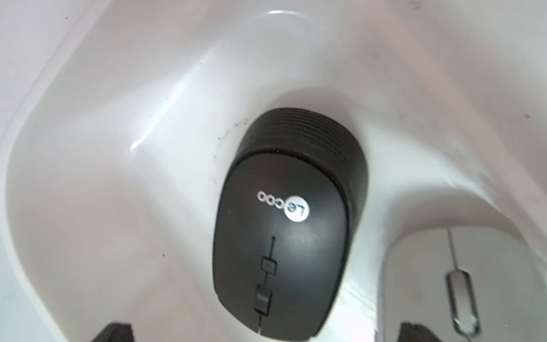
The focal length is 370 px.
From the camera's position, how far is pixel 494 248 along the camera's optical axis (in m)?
0.138

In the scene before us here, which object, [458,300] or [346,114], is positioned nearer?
[458,300]

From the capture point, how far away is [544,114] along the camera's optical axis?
0.142 m

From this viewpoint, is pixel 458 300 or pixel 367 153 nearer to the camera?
pixel 458 300

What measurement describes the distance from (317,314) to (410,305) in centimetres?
3.7

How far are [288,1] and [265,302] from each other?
0.400 feet

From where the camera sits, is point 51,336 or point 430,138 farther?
point 51,336

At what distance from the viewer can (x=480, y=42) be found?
142mm

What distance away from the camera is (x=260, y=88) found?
0.168 m

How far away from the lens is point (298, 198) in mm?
145

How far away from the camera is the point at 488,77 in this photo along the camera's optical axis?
0.144m

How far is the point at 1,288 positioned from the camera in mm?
250

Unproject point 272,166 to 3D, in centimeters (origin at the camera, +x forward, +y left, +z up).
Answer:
(14.5, 0.1, 0.2)

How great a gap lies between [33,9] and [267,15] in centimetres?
14.1

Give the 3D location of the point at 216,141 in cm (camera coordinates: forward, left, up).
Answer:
(18.1, 2.8, 1.4)

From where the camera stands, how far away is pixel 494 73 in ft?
0.470

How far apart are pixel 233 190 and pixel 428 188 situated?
0.082m

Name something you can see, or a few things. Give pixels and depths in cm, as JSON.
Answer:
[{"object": "pale grey mouse", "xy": [465, 299], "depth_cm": 13.5}, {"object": "black mouse", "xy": [284, 224], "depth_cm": 15.0}, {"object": "storage box", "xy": [74, 51], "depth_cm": 12.9}]
